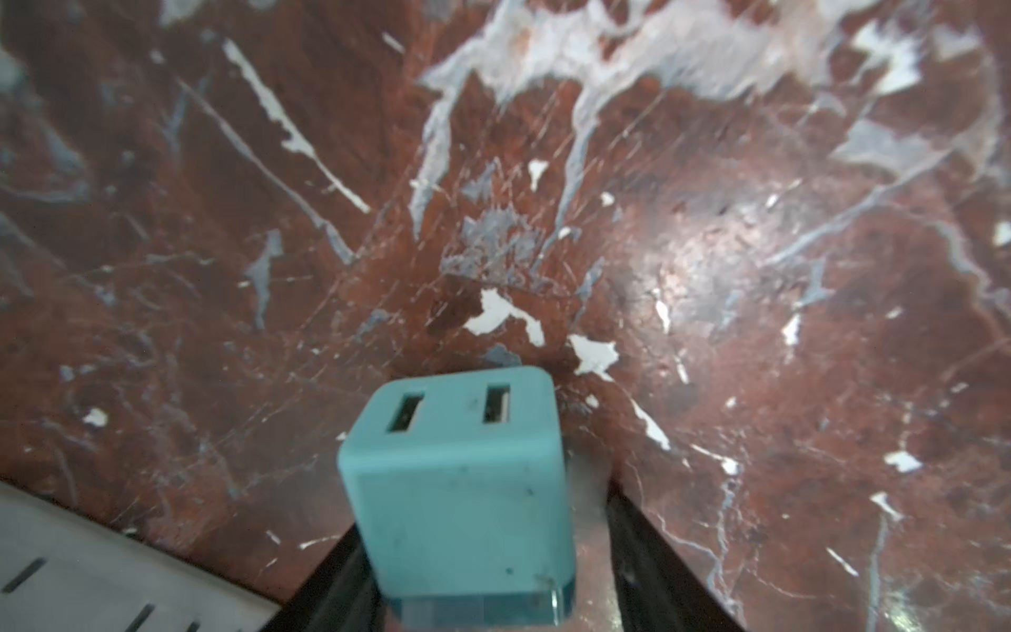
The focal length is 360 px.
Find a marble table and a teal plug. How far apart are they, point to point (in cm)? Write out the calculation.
Marble table: pixel (219, 246), depth ≈ 7.2 cm
Teal plug: pixel (459, 493), depth ≈ 6.0 cm
Offset in the image plane ≈ 6.5 cm
Depth offset = 7.2 - 6.0 = 1.2 cm
Total distance = √(offset in the image plane² + depth offset²) = √(6.5² + 1.2²) = 6.6 cm
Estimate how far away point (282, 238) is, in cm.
7.1
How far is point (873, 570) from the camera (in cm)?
10.2
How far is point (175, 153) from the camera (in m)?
0.066
